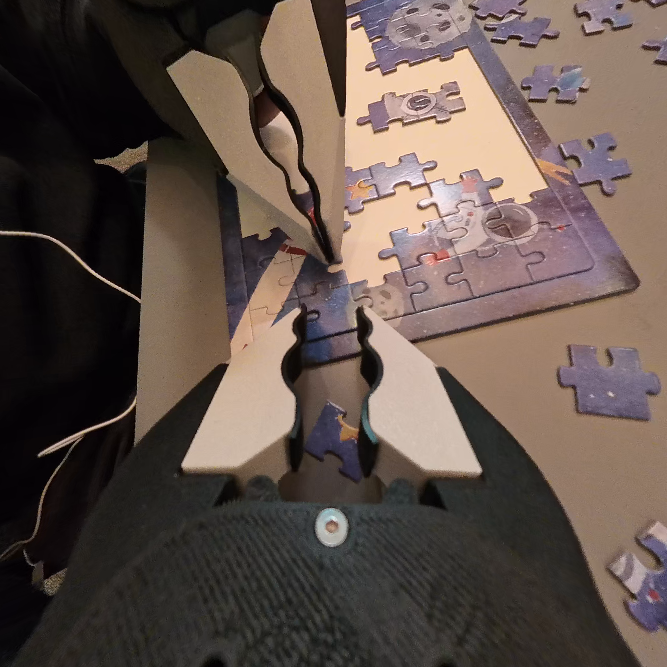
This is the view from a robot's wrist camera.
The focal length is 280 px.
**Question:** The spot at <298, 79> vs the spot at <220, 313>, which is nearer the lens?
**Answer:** The spot at <298, 79>.

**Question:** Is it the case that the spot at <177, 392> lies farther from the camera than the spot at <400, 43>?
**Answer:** No.

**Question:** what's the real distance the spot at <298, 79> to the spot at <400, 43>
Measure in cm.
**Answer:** About 16.9 centimetres.

